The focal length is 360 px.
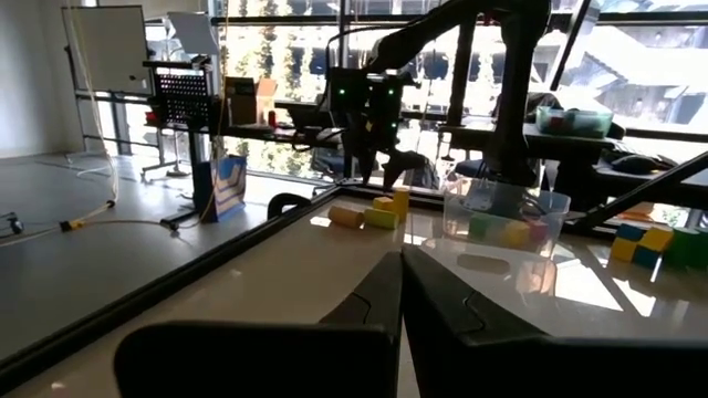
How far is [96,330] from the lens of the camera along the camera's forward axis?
0.340 m

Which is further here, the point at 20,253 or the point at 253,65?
the point at 253,65

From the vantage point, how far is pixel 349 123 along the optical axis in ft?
2.003

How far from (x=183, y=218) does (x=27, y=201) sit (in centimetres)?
139.8

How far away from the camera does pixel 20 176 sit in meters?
3.653

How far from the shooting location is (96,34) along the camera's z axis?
11.431ft

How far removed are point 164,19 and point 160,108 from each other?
174.9 cm

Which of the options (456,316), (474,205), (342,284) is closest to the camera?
(456,316)

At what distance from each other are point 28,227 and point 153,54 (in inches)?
75.78

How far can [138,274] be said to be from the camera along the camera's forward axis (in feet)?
6.895

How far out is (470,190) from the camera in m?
0.700

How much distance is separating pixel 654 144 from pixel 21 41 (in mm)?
6108

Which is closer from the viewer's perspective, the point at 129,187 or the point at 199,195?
the point at 199,195

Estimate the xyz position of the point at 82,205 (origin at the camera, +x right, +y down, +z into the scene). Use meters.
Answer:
(-2.367, 0.021, 3.052)

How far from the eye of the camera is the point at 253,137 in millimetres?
2282

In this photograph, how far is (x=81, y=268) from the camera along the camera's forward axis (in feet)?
6.966

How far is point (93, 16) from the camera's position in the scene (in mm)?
3483

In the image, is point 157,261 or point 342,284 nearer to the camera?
point 342,284

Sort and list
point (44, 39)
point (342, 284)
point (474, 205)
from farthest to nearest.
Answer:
point (44, 39) → point (474, 205) → point (342, 284)

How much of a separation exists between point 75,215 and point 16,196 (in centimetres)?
83.6

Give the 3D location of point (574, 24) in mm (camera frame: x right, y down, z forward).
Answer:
(636, -521, 1037)

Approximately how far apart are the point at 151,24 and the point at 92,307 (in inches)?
119.51

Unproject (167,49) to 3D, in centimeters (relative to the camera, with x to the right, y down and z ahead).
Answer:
(-190.3, -154.1, 356.2)
